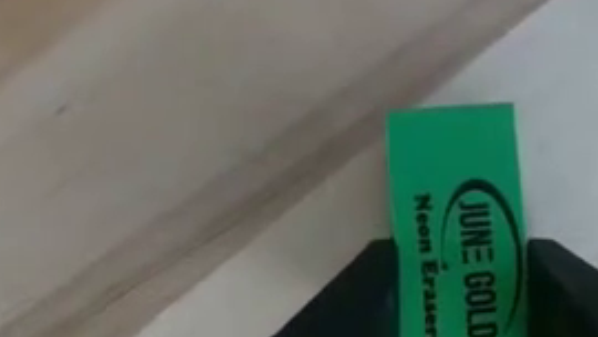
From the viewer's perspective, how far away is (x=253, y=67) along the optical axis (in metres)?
0.103

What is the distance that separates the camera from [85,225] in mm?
106

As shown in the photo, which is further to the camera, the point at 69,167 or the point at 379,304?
the point at 69,167

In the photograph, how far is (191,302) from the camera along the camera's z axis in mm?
104

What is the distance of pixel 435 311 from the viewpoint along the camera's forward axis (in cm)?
9.6

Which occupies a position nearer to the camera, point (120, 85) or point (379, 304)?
point (379, 304)

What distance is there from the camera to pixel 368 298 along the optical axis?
0.276ft

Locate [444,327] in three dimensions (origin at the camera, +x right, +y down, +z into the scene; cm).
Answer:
(2.0, 2.1, 9.5)

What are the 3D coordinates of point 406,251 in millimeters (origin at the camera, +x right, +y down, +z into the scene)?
(15, 11, 96)

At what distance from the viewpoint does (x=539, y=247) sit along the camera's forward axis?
9.5cm

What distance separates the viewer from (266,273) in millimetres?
103

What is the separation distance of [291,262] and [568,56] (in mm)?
49

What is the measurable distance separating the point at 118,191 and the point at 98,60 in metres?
0.019

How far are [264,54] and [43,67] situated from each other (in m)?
0.032

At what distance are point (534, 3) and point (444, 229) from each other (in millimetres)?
35

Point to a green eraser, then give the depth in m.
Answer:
(461, 229), 0.095 m

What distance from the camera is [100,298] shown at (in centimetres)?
10.6
